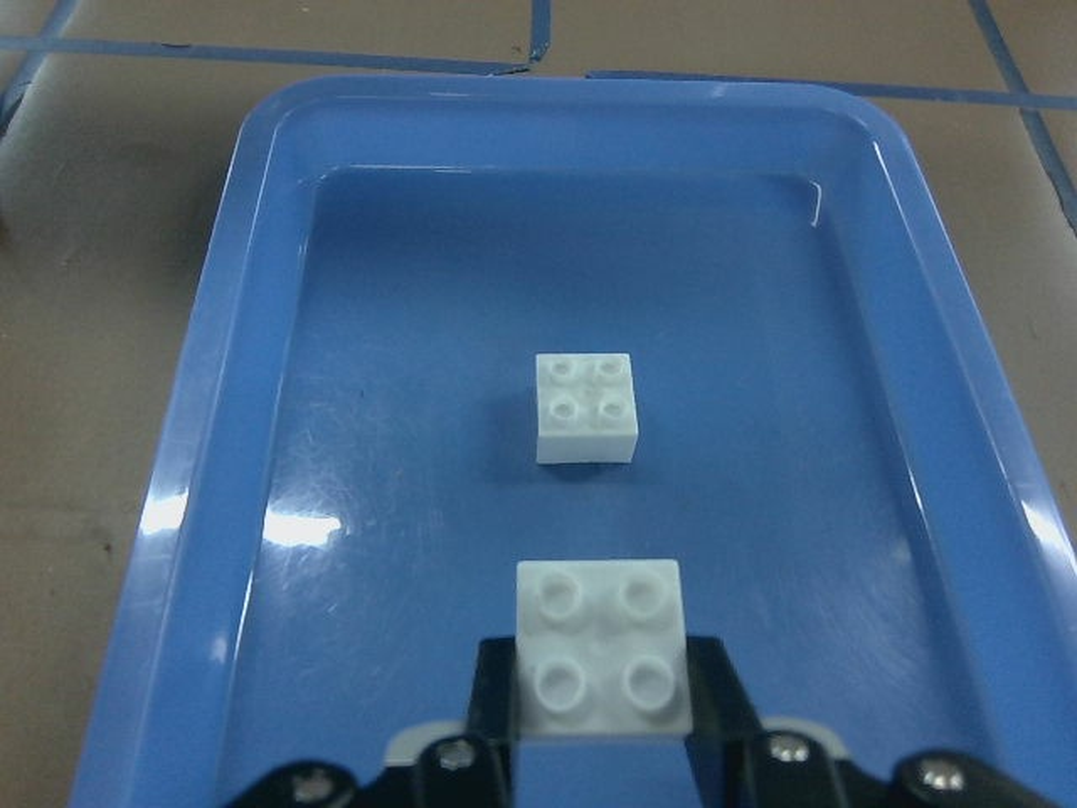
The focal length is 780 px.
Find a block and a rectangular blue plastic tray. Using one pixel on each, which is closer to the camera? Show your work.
Block: pixel (599, 623), depth ≈ 14.8 cm
Rectangular blue plastic tray: pixel (421, 234), depth ≈ 31.8 cm
Comparison: 14.8 < 31.8
Closer to the camera: block
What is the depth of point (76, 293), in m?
0.30
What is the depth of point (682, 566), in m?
0.25
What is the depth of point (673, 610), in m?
0.15
